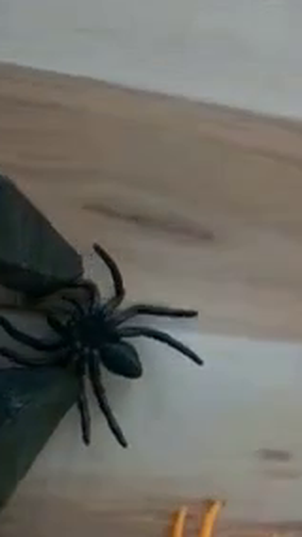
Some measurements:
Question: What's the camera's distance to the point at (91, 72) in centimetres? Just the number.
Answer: 9.2

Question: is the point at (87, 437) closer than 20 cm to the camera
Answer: Yes.

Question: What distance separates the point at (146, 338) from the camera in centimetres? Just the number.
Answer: 9.5

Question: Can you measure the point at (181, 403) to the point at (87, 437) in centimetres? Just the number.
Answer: 1.6

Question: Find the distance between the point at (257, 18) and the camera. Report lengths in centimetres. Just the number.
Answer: 9.6

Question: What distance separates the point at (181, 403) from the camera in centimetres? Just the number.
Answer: 9.6

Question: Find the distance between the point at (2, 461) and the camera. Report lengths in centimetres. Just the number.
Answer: 7.4

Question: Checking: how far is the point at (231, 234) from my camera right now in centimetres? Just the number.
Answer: 9.8

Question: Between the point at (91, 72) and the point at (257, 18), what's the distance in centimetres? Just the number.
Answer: 2.8

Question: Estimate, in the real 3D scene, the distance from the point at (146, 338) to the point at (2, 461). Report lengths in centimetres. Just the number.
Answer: 3.0

